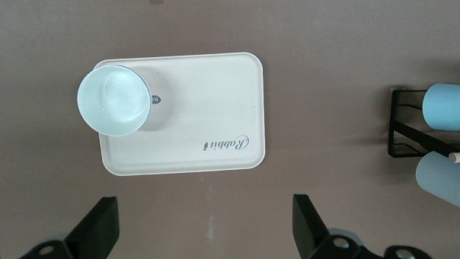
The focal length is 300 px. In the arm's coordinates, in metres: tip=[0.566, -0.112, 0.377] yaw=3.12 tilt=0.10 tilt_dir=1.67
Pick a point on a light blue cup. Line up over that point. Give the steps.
Light blue cup: pixel (113, 94)
Spot straight below the gripper: (217, 84)
Offset right in the image ≈ -0.183 m
Offset up in the image ≈ -0.010 m
Image right, in the arm's axes = (cos(yaw), sin(yaw)) = (cos(3.12), sin(3.12)) = (-1.000, 0.022)
Image up, in the arm's axes = (-sin(yaw), cos(yaw)) = (-0.022, -1.000)
Move = offset right * image right + offset up * image up = -0.183 * (-1.000, 0.022) + (-0.010) * (-0.022, -1.000) = (0.183, 0.006) m
New position = tip + move = (0.566, -0.112) + (0.183, 0.006) = (0.749, -0.106) m
Length of the move = sqrt(0.183^2 + 0.006^2) = 0.183 m
Lined up before the move (within 0.02 m)? 0.183 >= 0.02, so no
